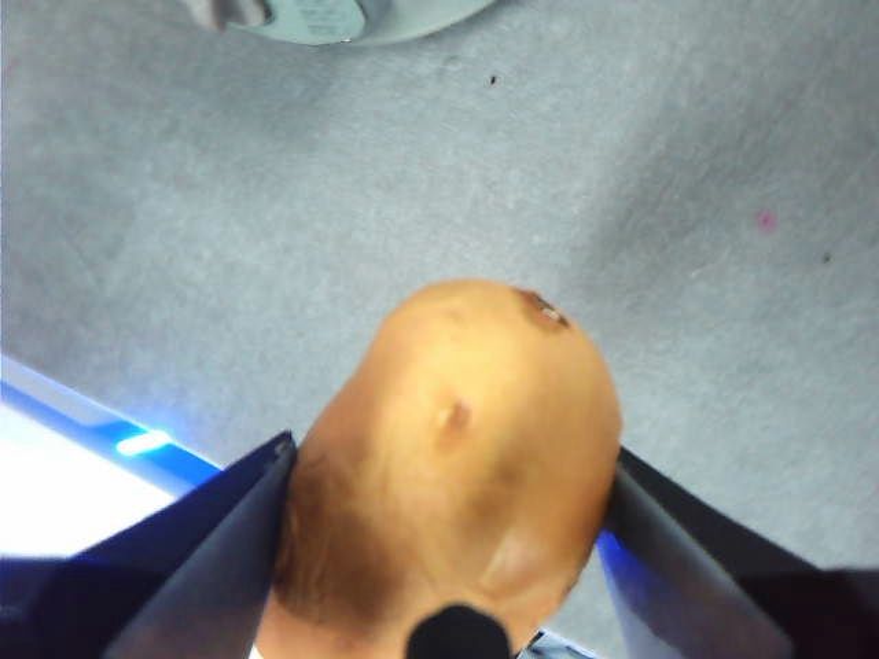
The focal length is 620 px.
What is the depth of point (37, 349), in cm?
35.5
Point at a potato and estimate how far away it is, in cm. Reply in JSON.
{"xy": [449, 483], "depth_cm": 8.9}
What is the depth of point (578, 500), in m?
0.099
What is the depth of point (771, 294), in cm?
33.3
